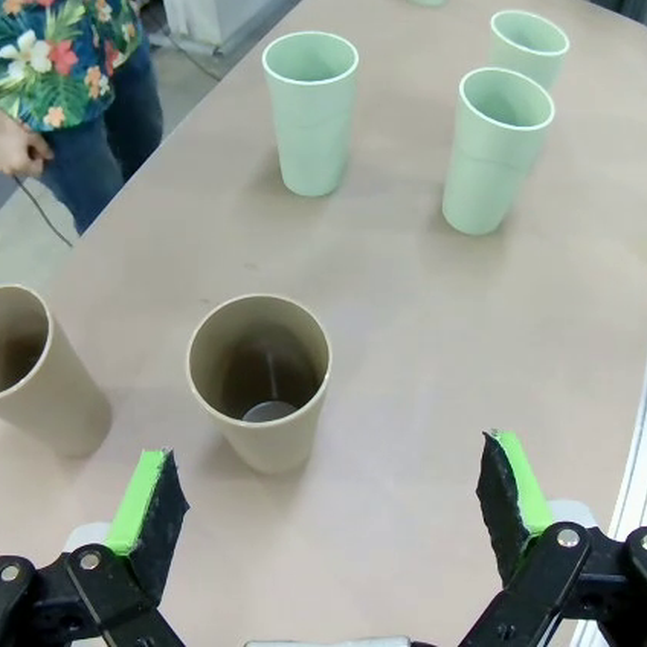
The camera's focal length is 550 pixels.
Input: To carry the tan cup at (12, 360) over to the mint cup at (310, 66), should the arm head toward the right side of the frame?
Output: yes
Input: Shifting my gaze from the mint cup at (310, 66) to the tan cup at (12, 360) in this shot, do my eyes move left or right?
Output: left
Input: If you slide a sheet of paper down over the printed photo from its top edge, which of the tan cup at (12, 360) or the mint cup at (310, 66) gets hidden first?
Output: the mint cup
